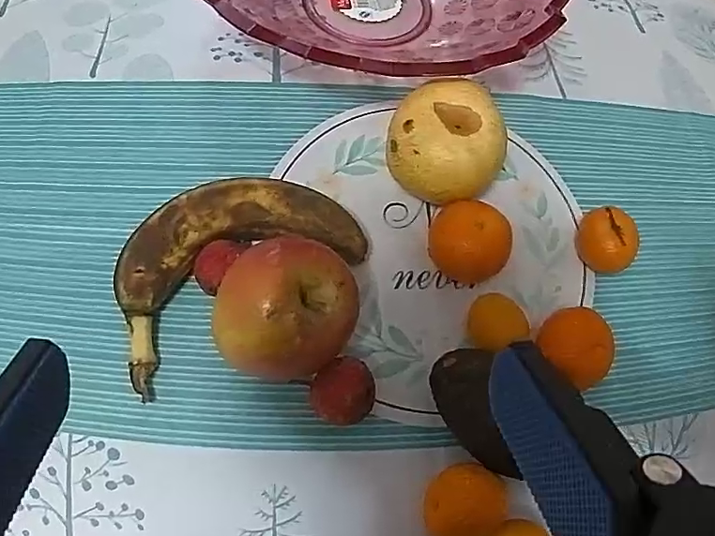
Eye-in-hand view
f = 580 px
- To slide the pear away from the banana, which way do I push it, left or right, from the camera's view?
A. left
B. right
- B.
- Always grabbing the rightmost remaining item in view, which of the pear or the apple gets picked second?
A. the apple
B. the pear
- A.
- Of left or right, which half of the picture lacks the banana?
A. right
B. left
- A.
